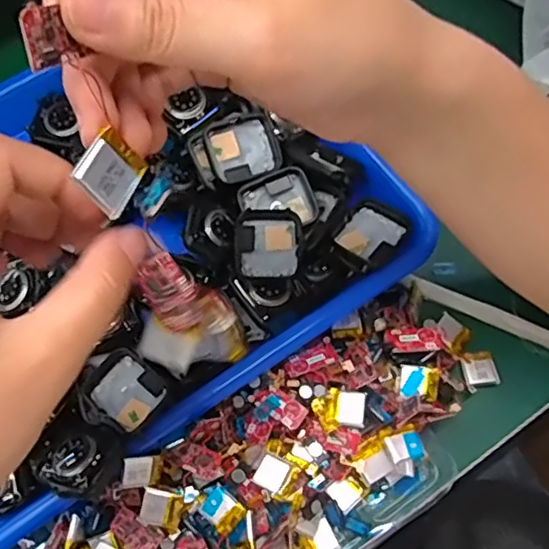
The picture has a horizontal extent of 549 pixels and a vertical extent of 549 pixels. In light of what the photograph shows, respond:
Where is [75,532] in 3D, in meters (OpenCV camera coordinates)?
(-0.106, 0.136, 0.302)

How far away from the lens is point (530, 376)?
36.7 centimetres

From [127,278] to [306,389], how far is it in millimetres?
165

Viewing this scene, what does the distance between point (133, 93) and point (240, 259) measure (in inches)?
5.88

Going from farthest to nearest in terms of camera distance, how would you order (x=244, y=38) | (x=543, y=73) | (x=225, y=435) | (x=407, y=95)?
1. (x=543, y=73)
2. (x=225, y=435)
3. (x=407, y=95)
4. (x=244, y=38)

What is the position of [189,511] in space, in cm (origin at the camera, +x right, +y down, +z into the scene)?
(-4.6, 12.8, 31.2)

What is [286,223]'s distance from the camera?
35.3cm

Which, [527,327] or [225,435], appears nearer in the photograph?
[225,435]

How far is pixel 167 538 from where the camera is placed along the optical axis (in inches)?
11.86

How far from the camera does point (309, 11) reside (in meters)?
0.182

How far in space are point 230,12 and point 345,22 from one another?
3.3cm

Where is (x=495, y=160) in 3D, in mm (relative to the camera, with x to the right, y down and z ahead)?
(83, -42, 244)

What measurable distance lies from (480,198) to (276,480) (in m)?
0.166

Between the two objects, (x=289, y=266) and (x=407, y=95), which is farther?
(x=289, y=266)

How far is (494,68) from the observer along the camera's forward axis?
22.5cm

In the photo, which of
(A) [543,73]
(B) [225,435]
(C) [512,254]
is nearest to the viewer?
(C) [512,254]

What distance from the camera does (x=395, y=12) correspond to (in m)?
0.197

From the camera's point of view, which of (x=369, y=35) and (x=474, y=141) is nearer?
(x=369, y=35)

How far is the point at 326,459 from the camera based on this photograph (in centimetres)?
31.5

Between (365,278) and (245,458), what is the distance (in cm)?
12.0

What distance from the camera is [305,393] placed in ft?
1.079

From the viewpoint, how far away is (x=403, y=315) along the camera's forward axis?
37.1 cm

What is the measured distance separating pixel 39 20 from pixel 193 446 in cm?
21.2
